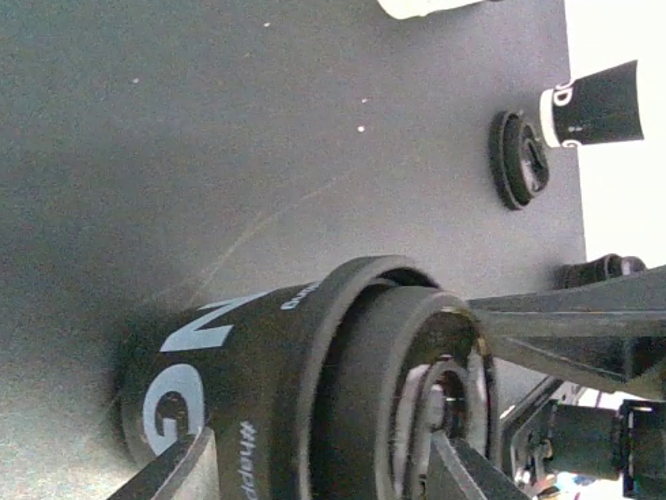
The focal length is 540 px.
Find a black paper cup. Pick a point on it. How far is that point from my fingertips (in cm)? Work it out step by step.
Where the fingertips would meet: at (324, 464), depth ≈ 9.6 cm
Black paper cup: at (589, 111), depth ≈ 53.4 cm
Forward = object depth - fingertip depth = 53.4 - 9.6 = 43.8 cm
Right of the fingertips ≈ 26.9 cm
Down from the fingertips ≈ -20.2 cm
Distance = sqrt(forward^2 + right^2 + down^2) = sqrt(43.8^2 + 26.9^2 + (-20.2)^2) = 55.2 cm
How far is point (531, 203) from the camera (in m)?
0.530
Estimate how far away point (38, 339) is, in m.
0.160
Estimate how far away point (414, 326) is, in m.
0.120
